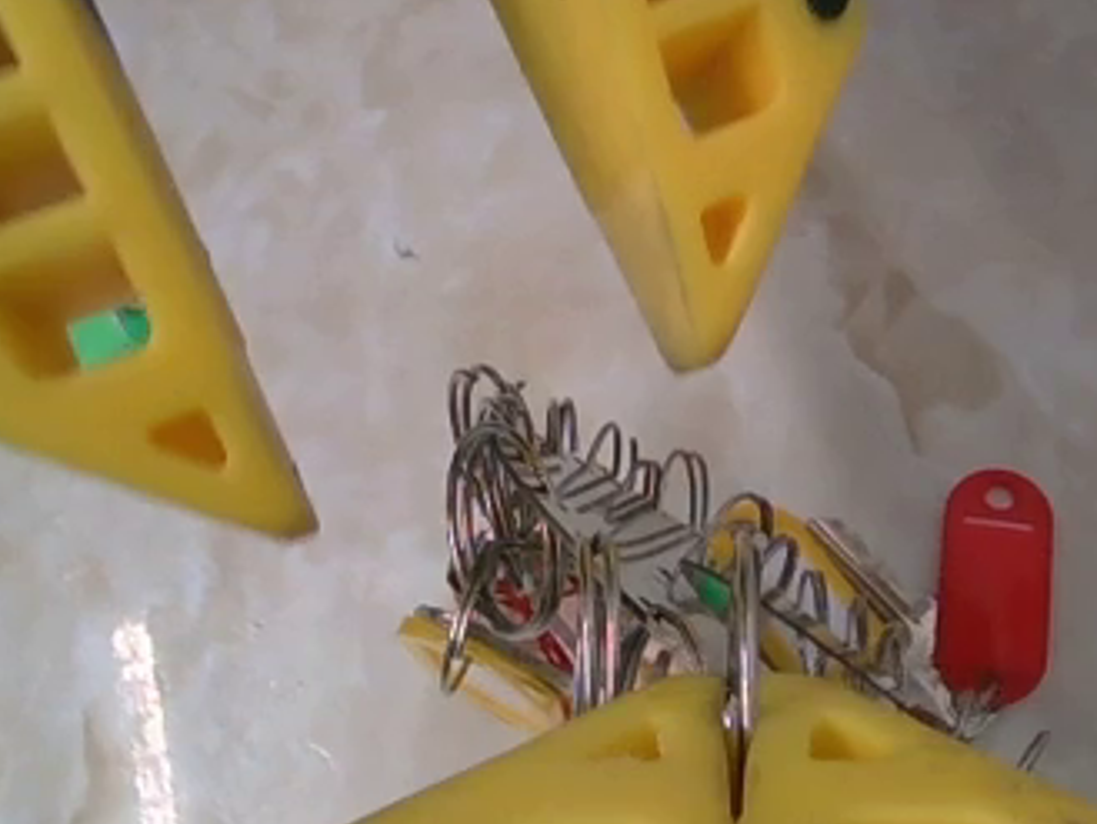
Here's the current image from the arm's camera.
Prompt: From this photo, how wide is the red-tagged key at (995, 528)?
A. 1.1 cm
B. 2.2 cm
Response: B. 2.2 cm

Prompt: How long is the red-tagged key at (995, 528) please?
A. 8.7 cm
B. 4.3 cm
C. 2.2 cm
Response: B. 4.3 cm

